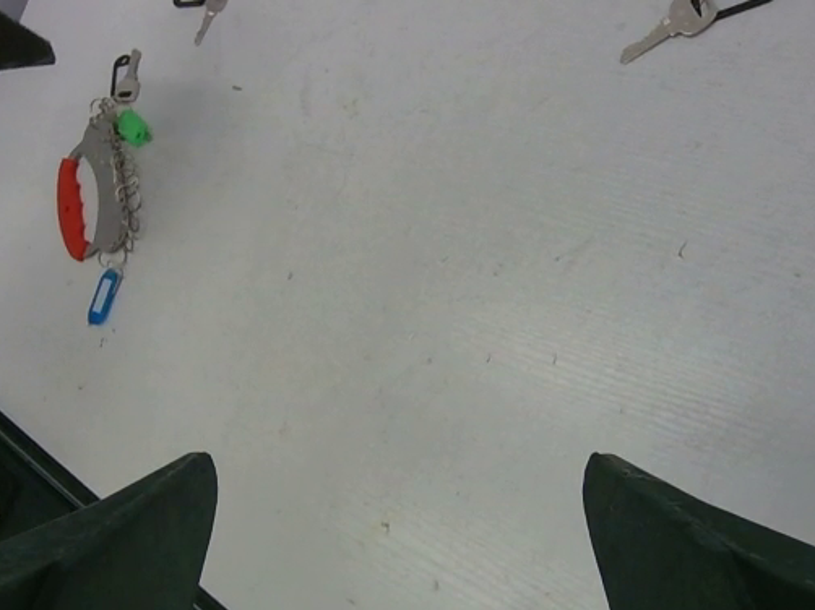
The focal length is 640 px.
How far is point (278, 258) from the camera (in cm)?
46.1
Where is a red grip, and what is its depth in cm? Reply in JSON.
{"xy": [68, 193], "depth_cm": 59.7}
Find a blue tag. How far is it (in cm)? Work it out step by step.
Position in the image: (109, 283)
Endpoints: (94, 324), (114, 269)
Apparent size = sqrt((114 - 94)**2 + (324 - 269)**2) = 59 px
Real size ~ 5.0 cm
Distance from the camera = focal length * real size / apparent size = 640 * 5.0 / 59 = 54.2 cm
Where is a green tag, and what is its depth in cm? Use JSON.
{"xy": [133, 130], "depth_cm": 56.0}
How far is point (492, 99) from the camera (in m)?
0.40
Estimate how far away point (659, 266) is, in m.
0.33
